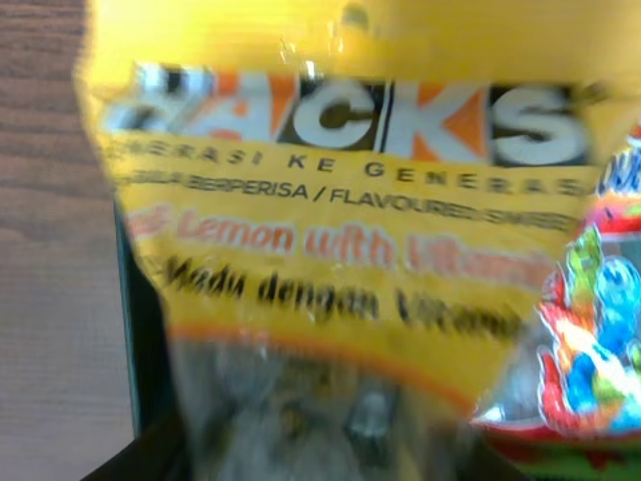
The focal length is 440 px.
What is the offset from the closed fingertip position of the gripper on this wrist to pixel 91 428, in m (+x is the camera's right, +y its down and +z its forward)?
(-0.108, 0.057, 0.111)

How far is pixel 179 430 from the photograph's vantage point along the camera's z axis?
0.066 meters

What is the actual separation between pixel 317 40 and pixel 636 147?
4.92 inches

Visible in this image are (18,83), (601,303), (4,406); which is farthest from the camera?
(4,406)

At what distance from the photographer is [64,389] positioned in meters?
0.203

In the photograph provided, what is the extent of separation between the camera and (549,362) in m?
0.157

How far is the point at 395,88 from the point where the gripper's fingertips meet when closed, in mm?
122

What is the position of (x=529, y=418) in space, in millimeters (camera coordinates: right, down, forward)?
(76, 65, 158)

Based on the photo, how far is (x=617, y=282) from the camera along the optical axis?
158 millimetres

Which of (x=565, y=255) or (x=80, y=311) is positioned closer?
(x=565, y=255)

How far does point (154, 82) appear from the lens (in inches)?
6.72

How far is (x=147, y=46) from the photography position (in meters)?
0.170

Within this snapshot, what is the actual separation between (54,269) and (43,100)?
73mm

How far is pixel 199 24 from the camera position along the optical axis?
0.550 feet

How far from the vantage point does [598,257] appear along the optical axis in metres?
0.160

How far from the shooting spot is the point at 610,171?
0.161m

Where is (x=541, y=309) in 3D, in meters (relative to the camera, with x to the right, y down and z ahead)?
(0.079, 0.025, 0.156)

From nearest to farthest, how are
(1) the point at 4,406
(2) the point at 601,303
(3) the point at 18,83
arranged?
(2) the point at 601,303
(3) the point at 18,83
(1) the point at 4,406

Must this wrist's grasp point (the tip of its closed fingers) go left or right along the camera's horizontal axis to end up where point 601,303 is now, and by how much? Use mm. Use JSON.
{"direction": "right", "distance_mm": 104}

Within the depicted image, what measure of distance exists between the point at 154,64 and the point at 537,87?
150 millimetres

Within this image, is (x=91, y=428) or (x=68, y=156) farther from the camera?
(x=91, y=428)

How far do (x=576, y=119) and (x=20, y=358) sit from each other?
26.1 centimetres

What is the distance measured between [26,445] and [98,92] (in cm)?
17.4

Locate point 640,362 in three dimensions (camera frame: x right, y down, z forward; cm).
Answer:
(11.6, 4.4, 15.8)

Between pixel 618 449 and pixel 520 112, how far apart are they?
12.9 cm

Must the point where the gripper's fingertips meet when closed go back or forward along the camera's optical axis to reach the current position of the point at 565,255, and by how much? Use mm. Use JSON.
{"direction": "forward", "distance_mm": 64}

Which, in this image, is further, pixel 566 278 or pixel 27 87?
pixel 27 87
